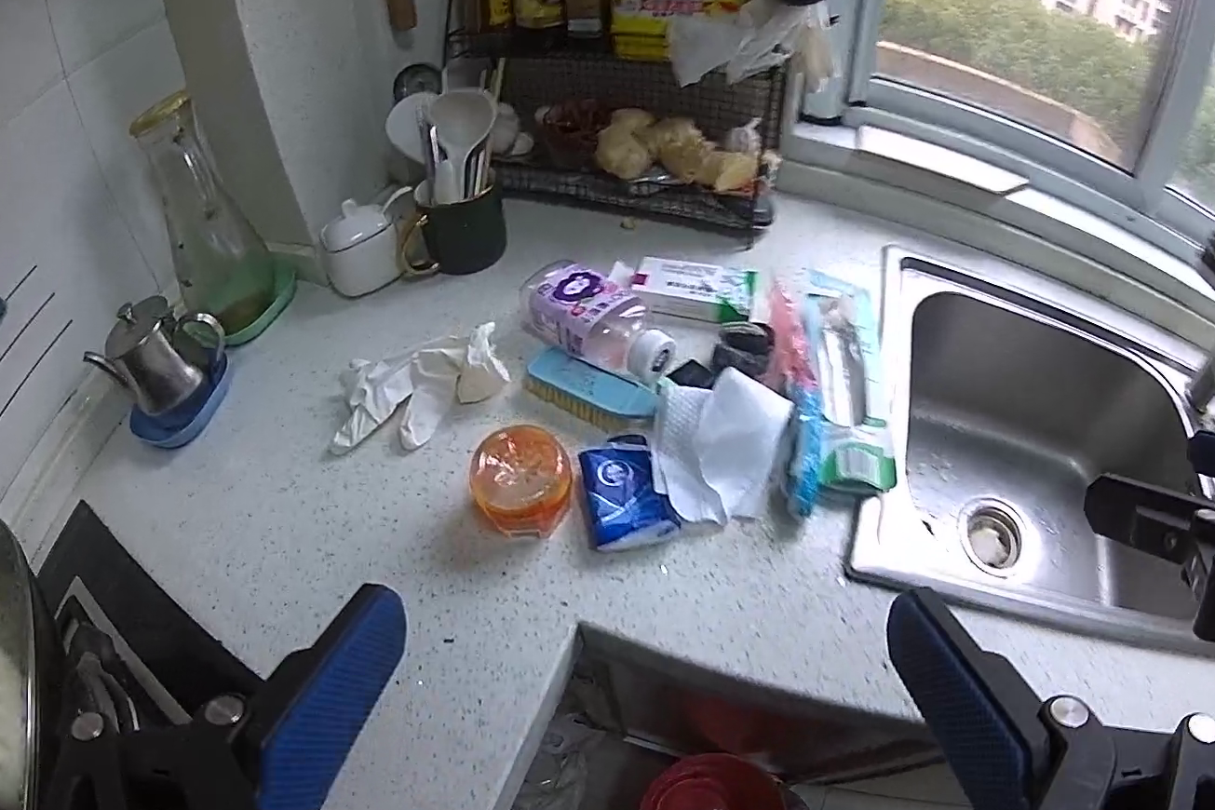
camera proximity the white glove vs the speckled white tabletop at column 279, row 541: the speckled white tabletop
the crumpled white tissue vs the pink-capped bottle closest: the crumpled white tissue
grip width for the blue tissue pack: 0.049m
lens-to-orange round container distance: 0.345m
